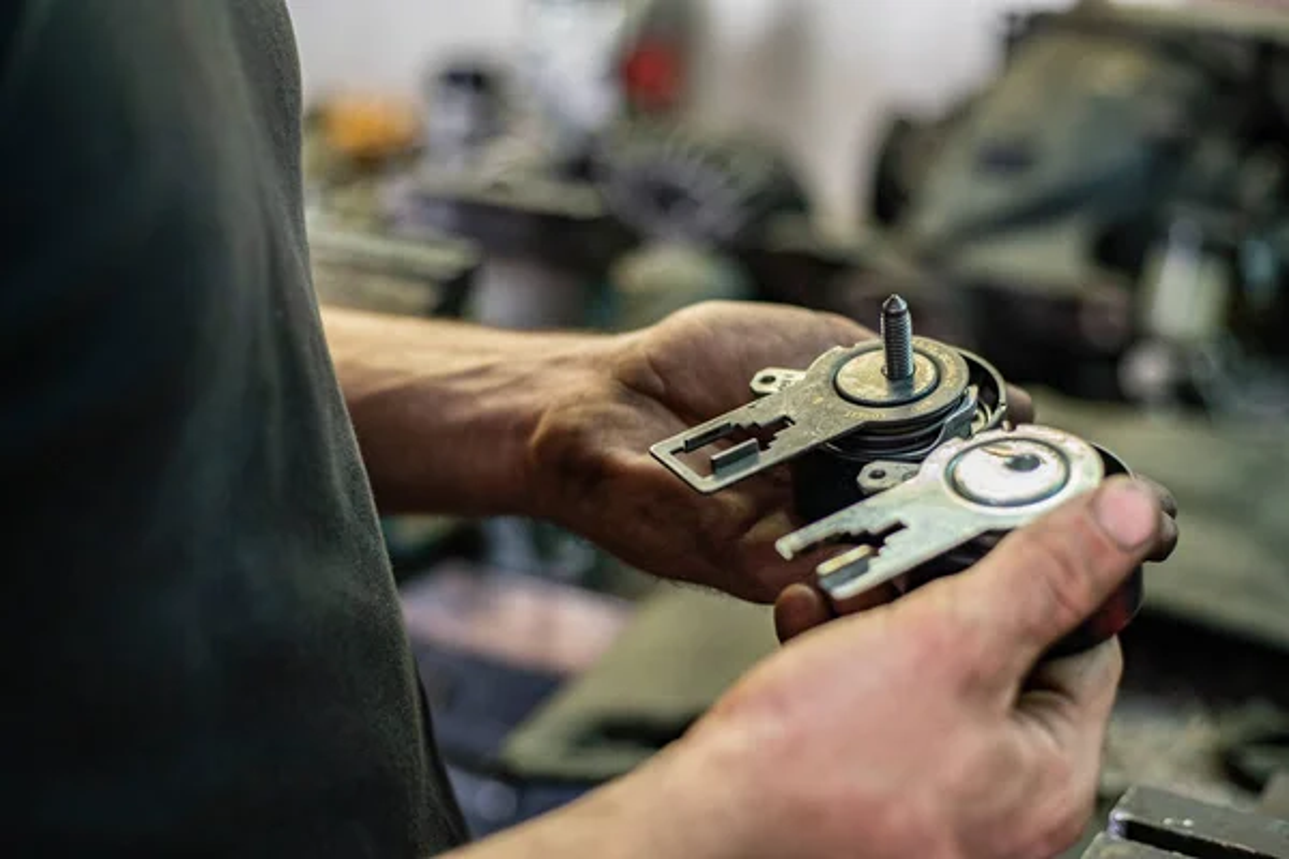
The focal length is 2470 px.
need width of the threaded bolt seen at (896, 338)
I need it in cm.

0.9cm, roughly.

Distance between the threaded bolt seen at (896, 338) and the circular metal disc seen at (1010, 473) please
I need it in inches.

It's about 2.6in.

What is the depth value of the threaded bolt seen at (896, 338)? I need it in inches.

It's 29.9in away.

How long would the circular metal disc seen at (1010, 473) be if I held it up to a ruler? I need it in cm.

Roughly 3.4cm at its longest.

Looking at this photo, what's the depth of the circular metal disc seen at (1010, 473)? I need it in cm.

Estimated at 71.5cm.

